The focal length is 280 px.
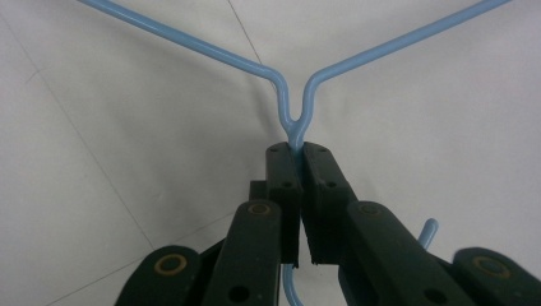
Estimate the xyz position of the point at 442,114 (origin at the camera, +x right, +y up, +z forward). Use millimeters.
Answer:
(82, 18, 132)

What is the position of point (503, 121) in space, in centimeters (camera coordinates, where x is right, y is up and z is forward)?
(11.3, 1.5, 13.3)

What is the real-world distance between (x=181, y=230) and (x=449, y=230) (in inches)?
5.45

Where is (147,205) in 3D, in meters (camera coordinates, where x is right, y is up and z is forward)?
(-0.061, -0.027, 0.138)

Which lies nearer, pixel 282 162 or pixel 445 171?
pixel 282 162

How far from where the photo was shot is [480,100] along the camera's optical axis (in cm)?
13.1

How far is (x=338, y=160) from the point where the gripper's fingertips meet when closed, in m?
0.034

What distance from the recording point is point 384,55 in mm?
126

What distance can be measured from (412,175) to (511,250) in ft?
0.231

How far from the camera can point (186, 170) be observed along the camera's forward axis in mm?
135

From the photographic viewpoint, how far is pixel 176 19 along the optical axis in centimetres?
12.2

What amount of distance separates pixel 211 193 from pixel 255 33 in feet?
0.256

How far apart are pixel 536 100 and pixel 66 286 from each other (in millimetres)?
253

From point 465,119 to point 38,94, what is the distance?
0.201 m

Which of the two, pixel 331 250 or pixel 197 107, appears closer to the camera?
pixel 331 250

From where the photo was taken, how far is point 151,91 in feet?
0.420

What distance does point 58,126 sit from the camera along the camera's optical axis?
0.130 m

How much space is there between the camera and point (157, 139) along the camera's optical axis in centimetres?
13.2

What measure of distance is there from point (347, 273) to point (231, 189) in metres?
0.077

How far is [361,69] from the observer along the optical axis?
127mm

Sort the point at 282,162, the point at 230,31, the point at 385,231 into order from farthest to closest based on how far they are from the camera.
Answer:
the point at 230,31, the point at 282,162, the point at 385,231

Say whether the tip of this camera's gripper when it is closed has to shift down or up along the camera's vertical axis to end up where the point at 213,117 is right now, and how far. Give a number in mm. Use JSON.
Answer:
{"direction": "up", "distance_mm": 23}

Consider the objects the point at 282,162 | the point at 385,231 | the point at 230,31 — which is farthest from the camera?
the point at 230,31

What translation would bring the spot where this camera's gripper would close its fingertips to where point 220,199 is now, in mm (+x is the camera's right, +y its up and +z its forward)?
(-34, -17, 26)

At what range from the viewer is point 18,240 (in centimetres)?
14.1

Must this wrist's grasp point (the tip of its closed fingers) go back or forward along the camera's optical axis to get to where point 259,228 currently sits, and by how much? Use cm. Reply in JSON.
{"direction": "back", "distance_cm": 5.1}

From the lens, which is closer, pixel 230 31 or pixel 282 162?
pixel 282 162
